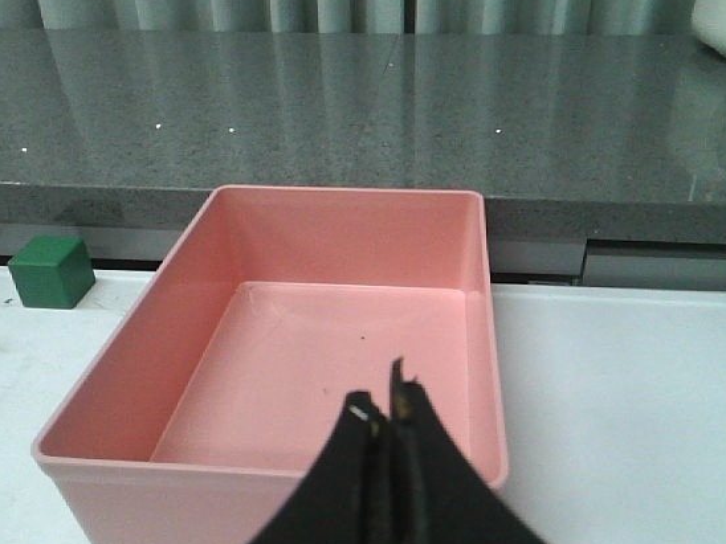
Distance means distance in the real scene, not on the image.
[INFO] direct distance the point at (594, 275)–the point at (33, 399): 49.7 centimetres
[INFO] the point at (594, 275) depth from viewpoint: 62.5 centimetres
[INFO] proximity winner the point at (620, 253) vs the point at (685, 403): the point at (685, 403)
